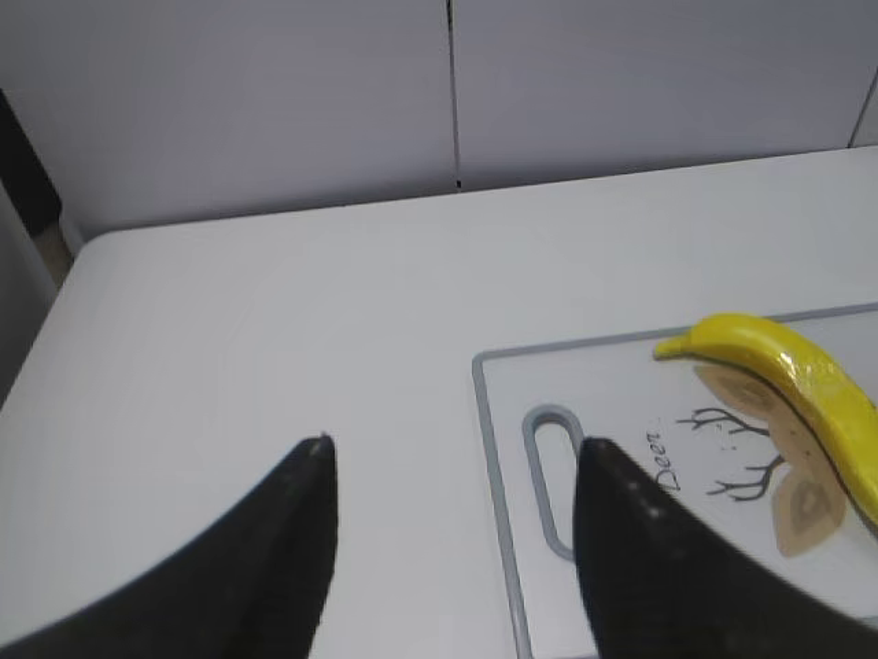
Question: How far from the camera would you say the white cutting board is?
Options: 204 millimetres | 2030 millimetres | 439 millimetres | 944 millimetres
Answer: 439 millimetres

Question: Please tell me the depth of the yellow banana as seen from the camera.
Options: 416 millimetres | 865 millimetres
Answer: 416 millimetres

